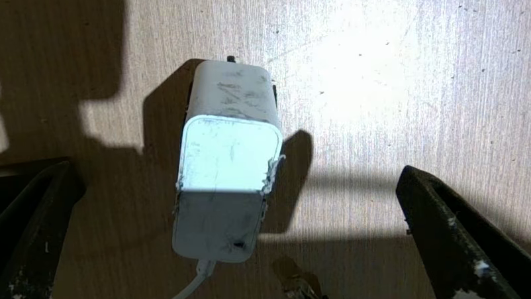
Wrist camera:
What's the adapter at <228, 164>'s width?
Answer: Probably around 3 centimeters.
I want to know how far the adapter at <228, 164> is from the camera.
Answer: 13 centimeters.
